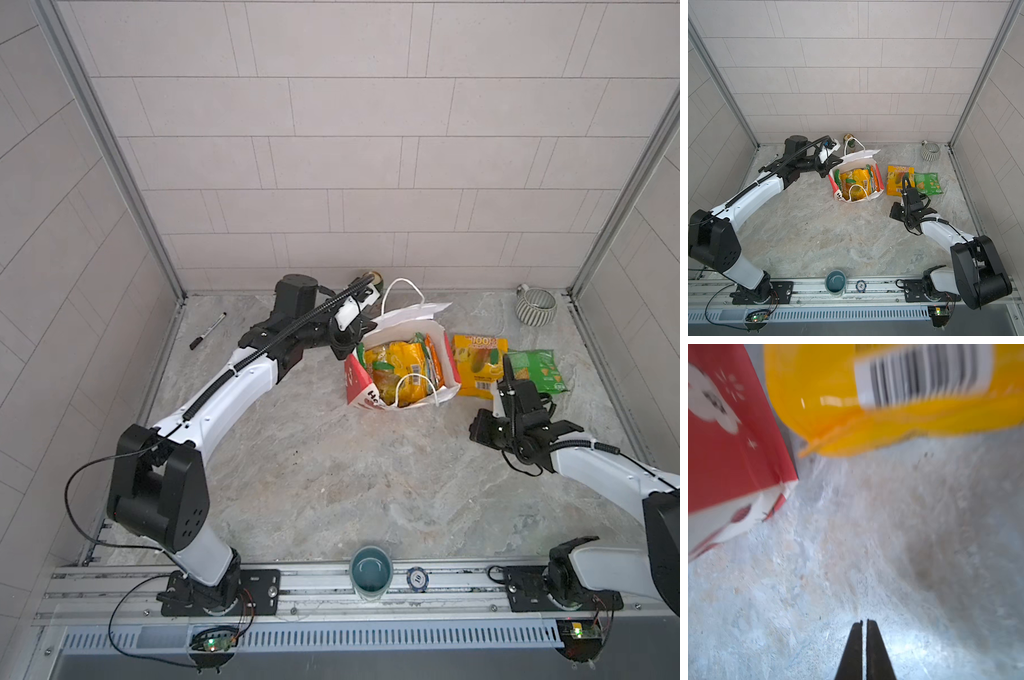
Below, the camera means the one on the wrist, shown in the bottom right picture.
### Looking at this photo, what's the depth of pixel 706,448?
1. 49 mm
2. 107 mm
2

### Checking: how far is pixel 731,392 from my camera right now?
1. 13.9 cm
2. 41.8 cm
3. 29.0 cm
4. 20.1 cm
1

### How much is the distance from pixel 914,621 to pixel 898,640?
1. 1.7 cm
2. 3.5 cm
1

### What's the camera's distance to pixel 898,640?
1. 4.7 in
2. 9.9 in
1

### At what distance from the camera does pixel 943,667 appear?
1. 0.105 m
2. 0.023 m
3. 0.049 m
1

